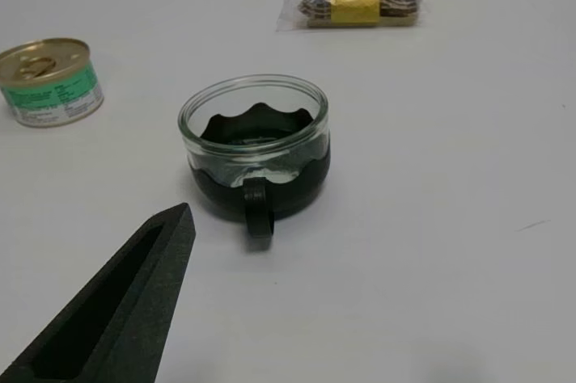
1. Can I get the width of the tin can?
0.064 m
2. From where this photo was taken, how far away is the tin can?
0.373 m
3. Estimate how far from the lens the wrapped snack is.
0.510 m
4. How much is the distance from the wrapped snack at x=357, y=3 to the tin can at x=44, y=82?
0.289 m
